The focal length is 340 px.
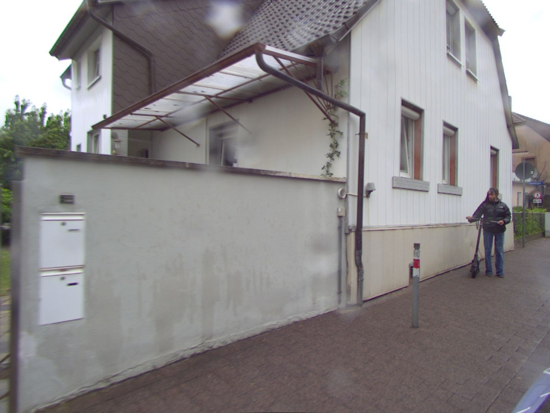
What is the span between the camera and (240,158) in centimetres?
628

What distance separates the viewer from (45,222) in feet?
8.39

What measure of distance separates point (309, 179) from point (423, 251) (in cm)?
312

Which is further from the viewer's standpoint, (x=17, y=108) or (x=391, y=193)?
(x=17, y=108)

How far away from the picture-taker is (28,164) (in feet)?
62.5

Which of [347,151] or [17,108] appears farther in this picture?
[17,108]

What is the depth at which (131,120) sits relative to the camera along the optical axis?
24.2ft

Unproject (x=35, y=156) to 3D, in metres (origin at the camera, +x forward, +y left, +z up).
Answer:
(19.13, 13.28, 2.66)

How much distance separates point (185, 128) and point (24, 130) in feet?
58.4

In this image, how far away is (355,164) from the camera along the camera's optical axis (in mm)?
4706

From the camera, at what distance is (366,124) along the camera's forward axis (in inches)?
193

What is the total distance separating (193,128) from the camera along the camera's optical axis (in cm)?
748

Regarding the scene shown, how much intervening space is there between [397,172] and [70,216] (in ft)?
15.0

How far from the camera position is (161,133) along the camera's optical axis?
8.51 m

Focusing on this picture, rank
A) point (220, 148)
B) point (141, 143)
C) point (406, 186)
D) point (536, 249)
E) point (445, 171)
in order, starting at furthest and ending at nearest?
point (536, 249) → point (141, 143) → point (445, 171) → point (220, 148) → point (406, 186)

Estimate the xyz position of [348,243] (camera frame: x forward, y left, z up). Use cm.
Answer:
(461, -100, -48)

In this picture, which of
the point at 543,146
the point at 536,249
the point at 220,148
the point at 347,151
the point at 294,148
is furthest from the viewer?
the point at 543,146

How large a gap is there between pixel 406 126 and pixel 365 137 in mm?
2008

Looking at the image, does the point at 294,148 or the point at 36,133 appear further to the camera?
the point at 36,133

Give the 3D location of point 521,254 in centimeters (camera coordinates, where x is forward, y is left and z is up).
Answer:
(964, -706, -132)

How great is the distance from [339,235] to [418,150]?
2.91 metres

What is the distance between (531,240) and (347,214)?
12.2 metres

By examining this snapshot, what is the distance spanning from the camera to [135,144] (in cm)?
1008
